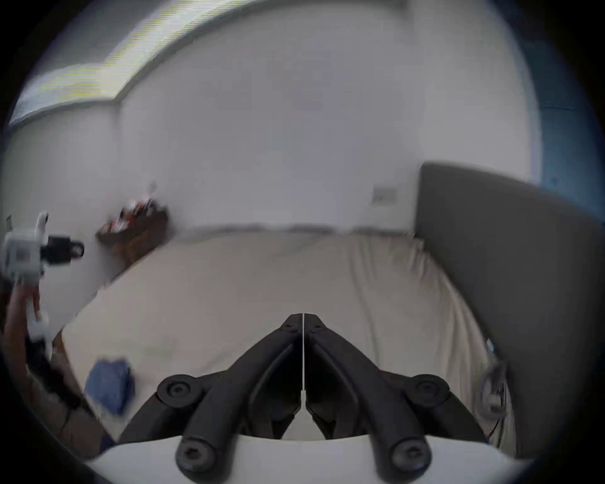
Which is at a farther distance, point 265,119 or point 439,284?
point 265,119

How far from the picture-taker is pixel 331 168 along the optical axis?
3.685 feet

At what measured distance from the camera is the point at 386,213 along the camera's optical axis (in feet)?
3.886

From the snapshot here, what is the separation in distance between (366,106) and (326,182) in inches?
23.65

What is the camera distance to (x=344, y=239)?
1.189 meters

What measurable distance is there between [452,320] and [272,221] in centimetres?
127.3

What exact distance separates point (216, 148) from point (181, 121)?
49.6 centimetres

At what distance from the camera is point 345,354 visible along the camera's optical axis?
6.8 cm

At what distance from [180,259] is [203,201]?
0.600m

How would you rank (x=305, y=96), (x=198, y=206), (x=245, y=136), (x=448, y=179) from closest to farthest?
(x=448, y=179) < (x=305, y=96) < (x=245, y=136) < (x=198, y=206)

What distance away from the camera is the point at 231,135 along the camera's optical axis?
1110 millimetres

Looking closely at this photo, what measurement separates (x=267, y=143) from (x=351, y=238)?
2.891 feet

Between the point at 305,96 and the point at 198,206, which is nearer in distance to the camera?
the point at 305,96

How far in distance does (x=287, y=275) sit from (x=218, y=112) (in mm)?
1301

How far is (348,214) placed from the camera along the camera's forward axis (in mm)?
1241

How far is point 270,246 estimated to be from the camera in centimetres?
113.4

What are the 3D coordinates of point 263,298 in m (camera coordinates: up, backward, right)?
(-0.230, -0.698, -0.160)

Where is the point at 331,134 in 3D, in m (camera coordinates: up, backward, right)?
(0.702, -1.022, 0.192)

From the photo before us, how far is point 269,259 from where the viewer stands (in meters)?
0.988

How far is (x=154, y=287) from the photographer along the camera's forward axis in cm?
73.5

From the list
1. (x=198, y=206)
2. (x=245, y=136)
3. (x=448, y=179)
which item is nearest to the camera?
(x=448, y=179)

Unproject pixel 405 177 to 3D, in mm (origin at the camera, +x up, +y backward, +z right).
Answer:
(446, -1049, 703)

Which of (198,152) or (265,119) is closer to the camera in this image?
(265,119)
